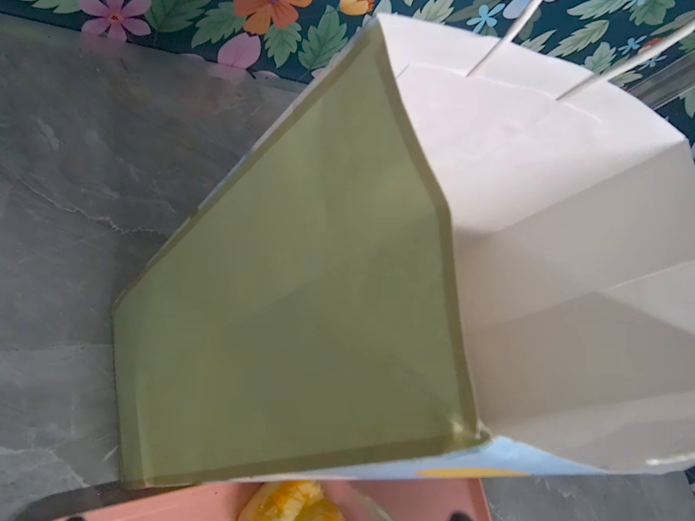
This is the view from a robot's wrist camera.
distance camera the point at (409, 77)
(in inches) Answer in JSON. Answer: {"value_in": 7.4}
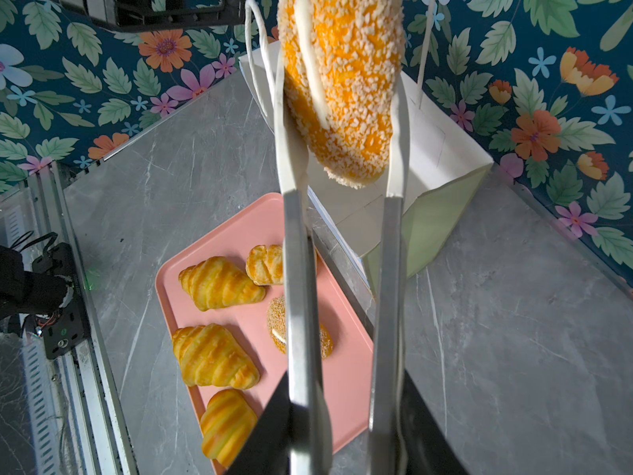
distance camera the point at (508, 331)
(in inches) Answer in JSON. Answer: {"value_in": 14.1}
